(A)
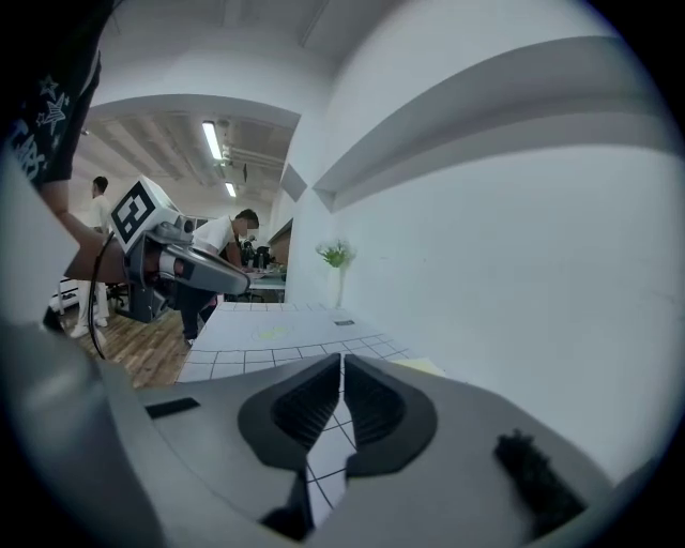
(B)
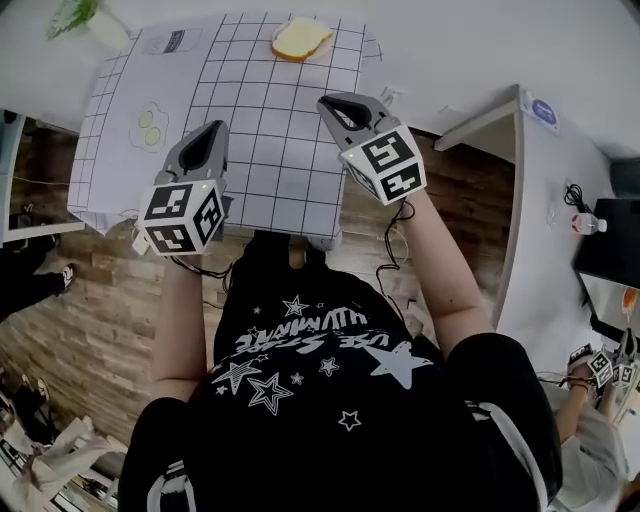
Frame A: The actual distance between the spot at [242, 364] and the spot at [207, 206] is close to six hundred eighty centimetres.
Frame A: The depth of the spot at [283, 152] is two hundred ninety-nine centimetres.
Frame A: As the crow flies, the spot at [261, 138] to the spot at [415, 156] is three hundred sixty-six centimetres.
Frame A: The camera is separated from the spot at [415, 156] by forty-eight centimetres.
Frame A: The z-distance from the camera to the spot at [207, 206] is four hundred fifty-three centimetres.
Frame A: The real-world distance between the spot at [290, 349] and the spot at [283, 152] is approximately four hundred six centimetres.
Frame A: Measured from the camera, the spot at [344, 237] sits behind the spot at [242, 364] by sixty centimetres.
